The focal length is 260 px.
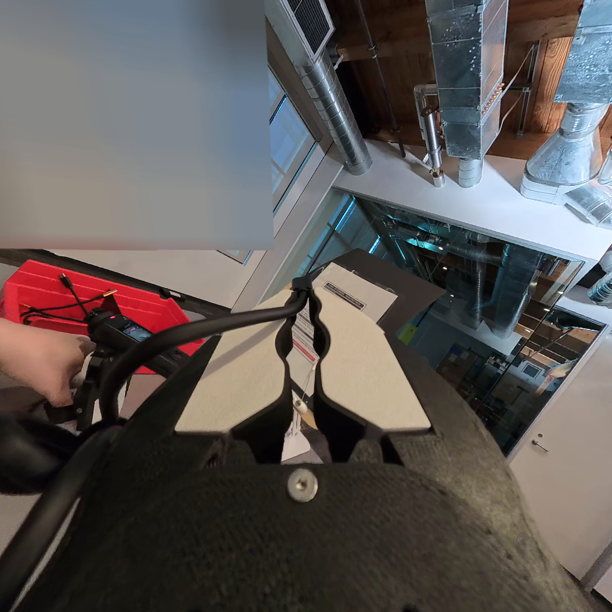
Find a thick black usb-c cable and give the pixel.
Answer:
[198, 328]

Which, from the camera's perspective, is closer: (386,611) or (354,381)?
(386,611)

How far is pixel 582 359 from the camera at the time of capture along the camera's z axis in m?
2.824

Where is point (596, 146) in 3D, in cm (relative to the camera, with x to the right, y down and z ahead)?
(204.0, -112.1, 180.1)

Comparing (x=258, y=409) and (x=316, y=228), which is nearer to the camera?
(x=258, y=409)

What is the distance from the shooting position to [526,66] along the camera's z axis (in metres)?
2.056

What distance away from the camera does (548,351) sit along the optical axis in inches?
129.66

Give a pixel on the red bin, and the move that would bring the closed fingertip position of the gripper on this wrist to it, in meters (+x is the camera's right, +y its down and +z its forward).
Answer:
[40,285], offset (-0.510, -0.033, 0.349)

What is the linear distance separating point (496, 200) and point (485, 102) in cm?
99.7

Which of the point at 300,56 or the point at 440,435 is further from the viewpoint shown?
the point at 300,56

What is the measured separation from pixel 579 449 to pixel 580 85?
11.007 feet

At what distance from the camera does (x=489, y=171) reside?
261.8cm

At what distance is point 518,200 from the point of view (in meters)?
2.416

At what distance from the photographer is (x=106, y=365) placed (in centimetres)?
30.8

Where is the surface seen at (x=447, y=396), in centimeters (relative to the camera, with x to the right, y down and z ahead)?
(4.0, 2.5, 7.2)

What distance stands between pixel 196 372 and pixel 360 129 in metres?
4.371

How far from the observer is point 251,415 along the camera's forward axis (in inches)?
2.64

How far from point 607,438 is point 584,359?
0.804 meters

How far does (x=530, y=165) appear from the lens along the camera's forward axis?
213.9 cm
